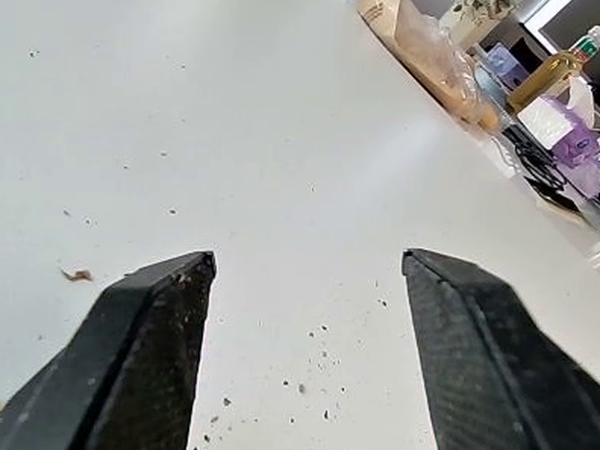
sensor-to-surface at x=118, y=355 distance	6.0 cm
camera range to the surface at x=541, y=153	74.6 cm
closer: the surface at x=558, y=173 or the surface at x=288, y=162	the surface at x=288, y=162
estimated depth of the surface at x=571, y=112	76.5 cm
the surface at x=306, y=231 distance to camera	17.8 cm
